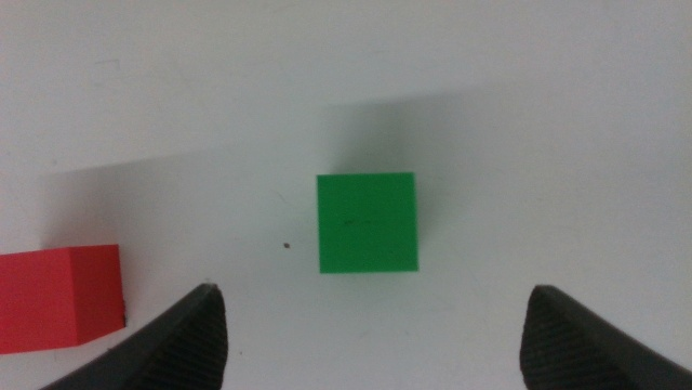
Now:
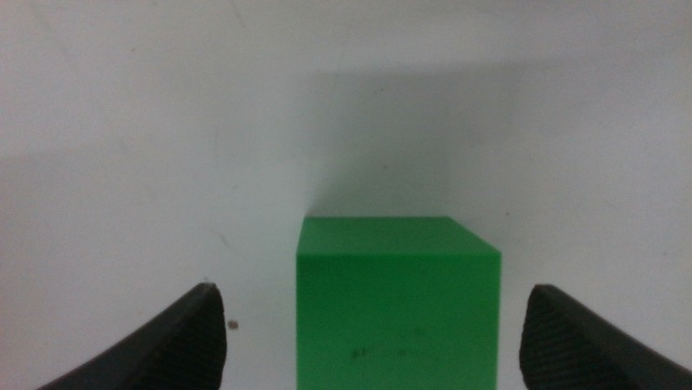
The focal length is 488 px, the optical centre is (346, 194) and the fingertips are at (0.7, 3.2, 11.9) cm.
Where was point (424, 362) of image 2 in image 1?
[380, 228]
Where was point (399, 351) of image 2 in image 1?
[366, 221]
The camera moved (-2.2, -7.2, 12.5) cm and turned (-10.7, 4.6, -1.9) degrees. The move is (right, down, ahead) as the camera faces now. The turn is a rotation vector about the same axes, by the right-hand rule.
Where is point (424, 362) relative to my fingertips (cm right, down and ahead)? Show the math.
Match in image 1: (380, 228)
Lens distortion: small
Corrected for the turn = (380, 228) rotated by (10.7, -4.6, 1.9) degrees = (341, 137)
Shift in y = 137 − 362 = -225 px
Pixels from centre = 137 − 194 = -57 px
Depth = (focal length × move down − pixels from centre × move ahead) / shift = (488 × (-7.2) − (-57) × 12.5) / (-225) = (-3513.6 − (-712.5)) / (-225) = -2801.1 / (-225) = 12.4 cm
Right of the camera = (x − centre x) × depth / focal length = (424 − 346) × 12.4 / 488 = 2.0 cm
Down from the camera = (y − centre y) × depth / focal length = (362 − 194) × 12.4 / 488 = 4.3 cm
Offset = (right, down, depth) − fingertips = (2.0, 4.3, 12.4) − (0.7, 3.2, 11.9) = (1.3, 1.1, 0.5) cm
Between the fingers? maybe
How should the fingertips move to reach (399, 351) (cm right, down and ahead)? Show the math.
Match in image 1: (366, 221)
Lens distortion: small
Corrected for the turn = (366, 221) rotated by (10.7, -4.6, 1.9) degrees = (327, 129)
Shift in y = 129 − 351 = -222 px
Pixels from centre = 129 − 194 = -65 px
Depth = (focal length × move down − pixels from centre × move ahead) / shift = (488 × (-7.2) − (-65) × 12.5) / (-222) = (-3513.6 − (-812.5)) / (-222) = -2701.1 / (-222) = 12.2 cm
Right of the camera = (x − centre x) × depth / focal length = (399 − 346) × 12.2 / 488 = 1.3 cm
Down from the camera = (y − centre y) × depth / focal length = (351 − 194) × 12.2 / 488 = 3.9 cm
Offset = (right, down, depth) − fingertips = (1.3, 3.9, 12.2) − (0.7, 3.2, 11.9) = (0.6, 0.7, 0.3) cm
Between the fingers? yes
